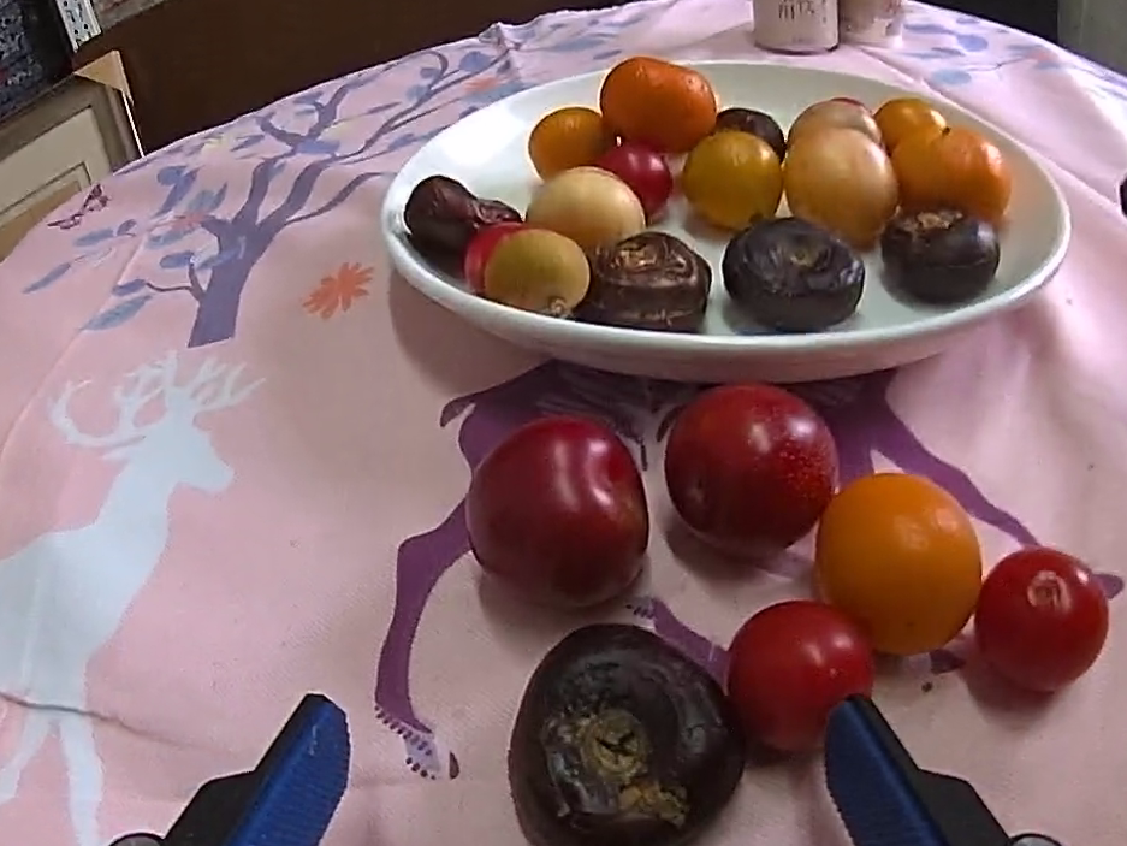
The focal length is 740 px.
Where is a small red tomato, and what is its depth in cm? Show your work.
Position in the image: (798, 674)
Opposite edges: (744, 722), (845, 619)
Apparent size = sqrt((845 - 744)^2 + (722 - 619)^2) = 144 px
Physical size: about 2.6 cm
Distance = focal length * physical size / apparent size = 740 * 2.6 / 144 = 13.4 cm
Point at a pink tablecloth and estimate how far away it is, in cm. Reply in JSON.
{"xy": [135, 400], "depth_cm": 25.1}
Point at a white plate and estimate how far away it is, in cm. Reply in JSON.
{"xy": [1025, 290], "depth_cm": 17.0}
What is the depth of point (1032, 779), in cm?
12.2
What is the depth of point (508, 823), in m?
0.135
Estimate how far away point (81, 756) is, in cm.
15.0
